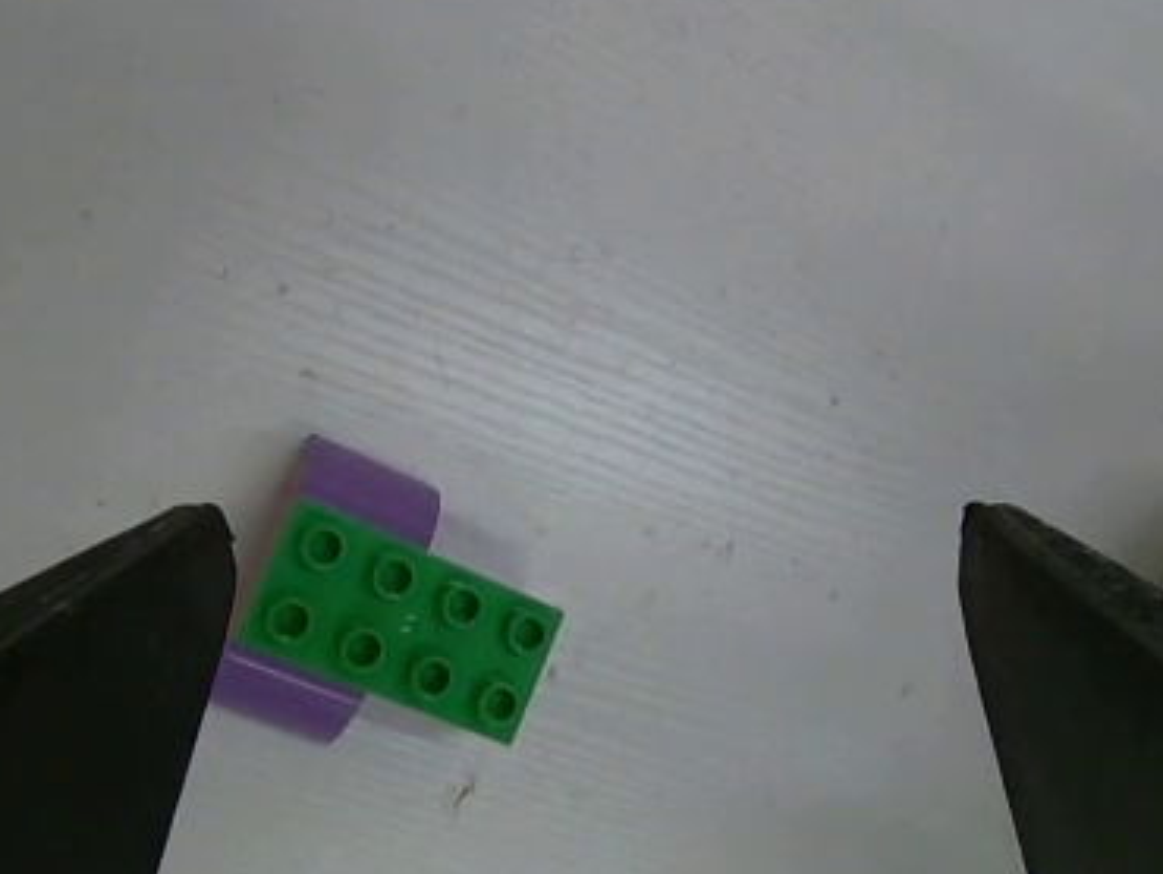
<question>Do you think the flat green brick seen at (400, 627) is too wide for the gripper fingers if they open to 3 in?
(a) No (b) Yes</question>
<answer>(a)</answer>
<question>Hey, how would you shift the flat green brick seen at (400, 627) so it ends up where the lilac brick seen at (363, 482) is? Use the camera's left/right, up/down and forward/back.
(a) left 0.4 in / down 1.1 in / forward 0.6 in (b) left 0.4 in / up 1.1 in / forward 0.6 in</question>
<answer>(b)</answer>
